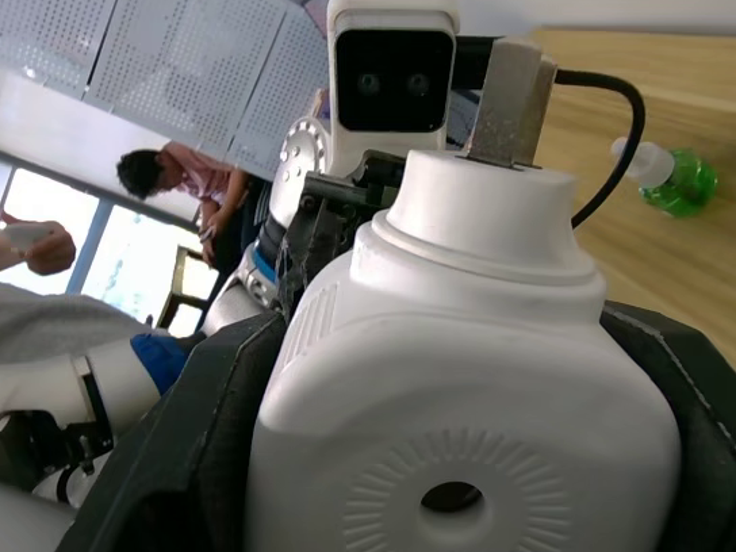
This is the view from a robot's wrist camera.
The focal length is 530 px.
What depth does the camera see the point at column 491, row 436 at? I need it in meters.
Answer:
Close to 0.065 m.
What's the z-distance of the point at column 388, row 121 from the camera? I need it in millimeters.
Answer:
Estimated at 204 mm.
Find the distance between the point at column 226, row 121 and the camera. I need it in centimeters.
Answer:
Maybe 137.6 cm.
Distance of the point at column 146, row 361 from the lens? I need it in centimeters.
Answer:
Maybe 33.9 cm.
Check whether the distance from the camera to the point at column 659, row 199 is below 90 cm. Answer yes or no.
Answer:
Yes.
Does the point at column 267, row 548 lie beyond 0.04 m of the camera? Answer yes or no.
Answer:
Yes.
